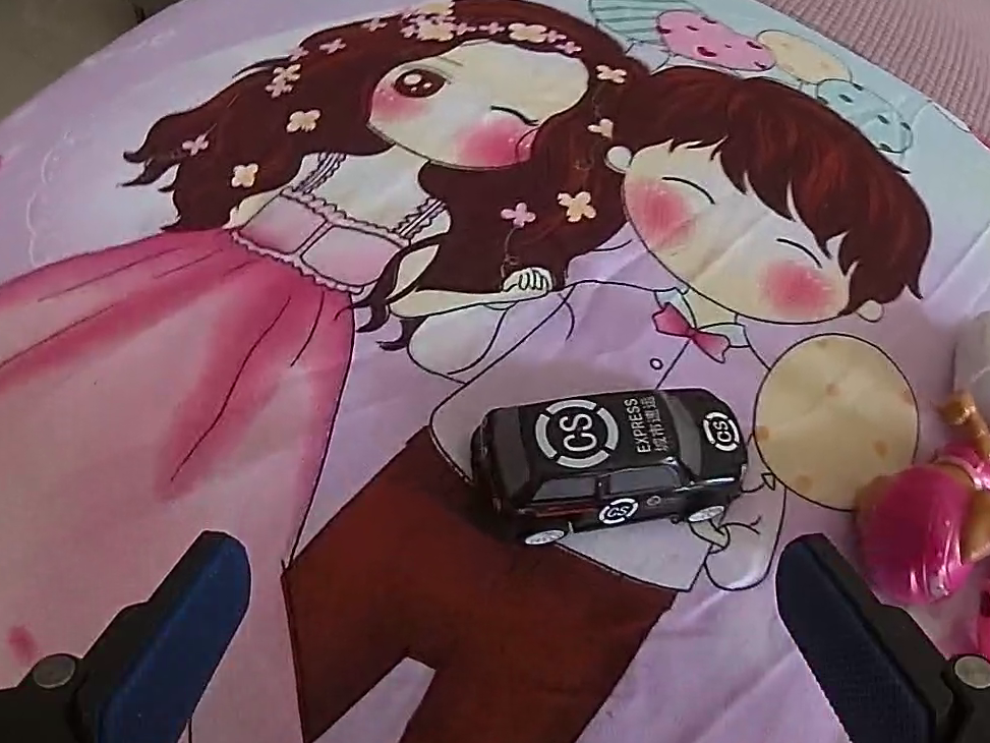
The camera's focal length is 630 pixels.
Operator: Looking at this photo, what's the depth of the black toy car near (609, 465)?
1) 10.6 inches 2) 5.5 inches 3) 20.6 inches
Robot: 2
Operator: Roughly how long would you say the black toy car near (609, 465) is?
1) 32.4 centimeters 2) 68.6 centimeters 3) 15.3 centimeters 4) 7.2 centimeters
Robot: 4
